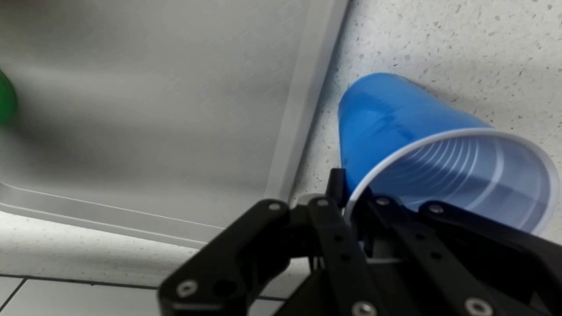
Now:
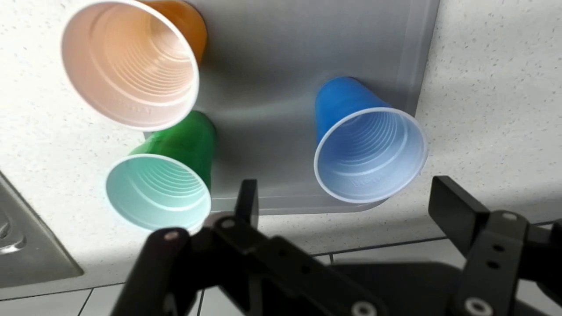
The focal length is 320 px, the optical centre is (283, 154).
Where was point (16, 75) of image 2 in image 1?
out of view
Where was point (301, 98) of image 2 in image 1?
[145, 77]
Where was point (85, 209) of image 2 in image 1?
out of view
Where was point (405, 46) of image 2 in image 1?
[304, 38]
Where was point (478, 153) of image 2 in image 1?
hidden
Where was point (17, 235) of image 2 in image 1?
out of view
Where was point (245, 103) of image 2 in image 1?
[58, 63]
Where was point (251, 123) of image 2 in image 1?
[70, 97]
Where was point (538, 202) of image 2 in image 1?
hidden
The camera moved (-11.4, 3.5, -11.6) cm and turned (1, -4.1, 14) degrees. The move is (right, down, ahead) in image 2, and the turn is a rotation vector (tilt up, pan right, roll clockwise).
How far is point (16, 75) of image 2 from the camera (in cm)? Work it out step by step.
Same point in image 1: out of view, so can't triangulate
Depth by eye ≈ 34.1 cm
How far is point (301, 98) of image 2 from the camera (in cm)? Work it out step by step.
Same point in image 1: (145, 77)
Lens distortion: small
Without the rotation = (145, 77) rotated by (-1, 4.1, -14) degrees = (158, 117)
Parallax in x = 158 − 301 = -143 px
Pixels from centre = 158 − 283 = -125 px
Depth = (focal length × move right − pixels from centre × move ahead) / parallax = (320 × (-11.4) − (-125) × (-11.6)) / (-143) = (-3648 − 1450) / (-143) = -5098 / (-143) = 35.7 cm
